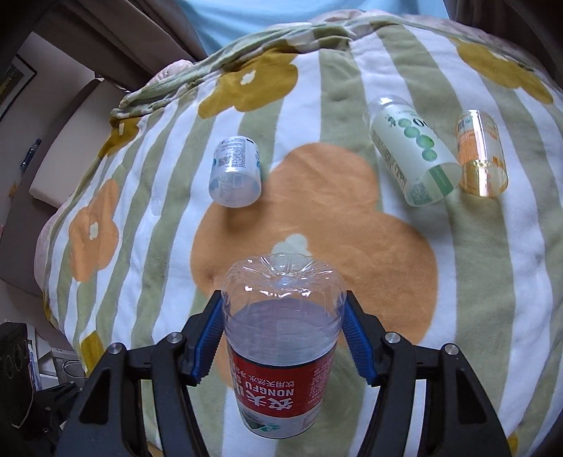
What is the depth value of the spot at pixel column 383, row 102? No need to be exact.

6 in

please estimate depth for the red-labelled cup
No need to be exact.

3 in

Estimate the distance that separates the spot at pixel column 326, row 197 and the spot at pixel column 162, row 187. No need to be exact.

11 in

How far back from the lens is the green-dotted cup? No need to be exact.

5 in

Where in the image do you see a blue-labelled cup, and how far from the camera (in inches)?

column 234, row 172, 8 in

